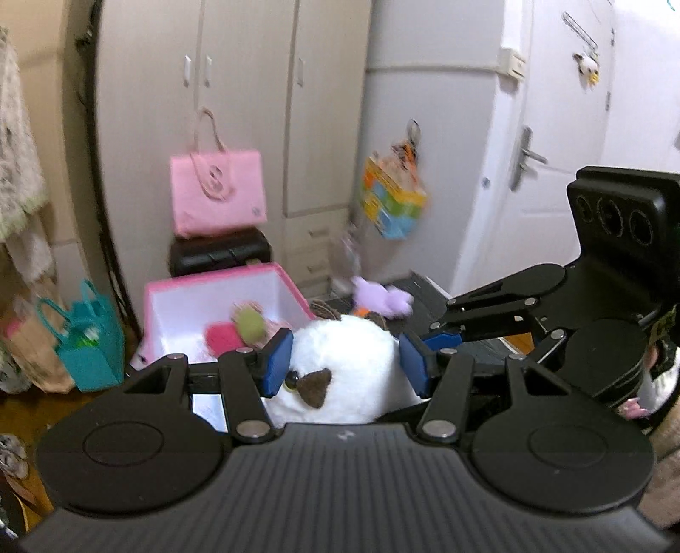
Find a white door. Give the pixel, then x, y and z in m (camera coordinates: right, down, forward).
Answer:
(553, 149), at (0.796, -0.428, 0.954)

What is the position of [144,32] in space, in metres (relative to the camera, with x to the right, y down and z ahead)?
(-0.630, -0.729, 0.649)

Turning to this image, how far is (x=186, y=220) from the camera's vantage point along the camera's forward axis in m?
0.922

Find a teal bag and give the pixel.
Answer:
[92,340]

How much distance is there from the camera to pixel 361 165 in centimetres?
138.5

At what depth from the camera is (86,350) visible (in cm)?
69.3

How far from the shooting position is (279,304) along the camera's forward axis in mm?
488

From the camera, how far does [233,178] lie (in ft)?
3.254

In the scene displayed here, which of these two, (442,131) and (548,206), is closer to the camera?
(442,131)

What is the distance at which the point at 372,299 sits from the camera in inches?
21.72

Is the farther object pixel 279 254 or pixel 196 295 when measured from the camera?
pixel 279 254

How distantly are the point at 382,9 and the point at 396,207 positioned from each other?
90.6 centimetres

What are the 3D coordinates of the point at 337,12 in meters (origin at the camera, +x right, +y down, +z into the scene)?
(-0.022, -0.992, 0.972)

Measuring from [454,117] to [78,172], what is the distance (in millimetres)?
1392

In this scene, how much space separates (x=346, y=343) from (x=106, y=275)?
4.726ft

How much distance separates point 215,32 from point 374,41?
69.5 cm

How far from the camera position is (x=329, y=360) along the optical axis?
0.141 meters

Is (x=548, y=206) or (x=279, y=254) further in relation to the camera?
(x=279, y=254)

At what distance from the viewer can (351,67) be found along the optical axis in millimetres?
1139
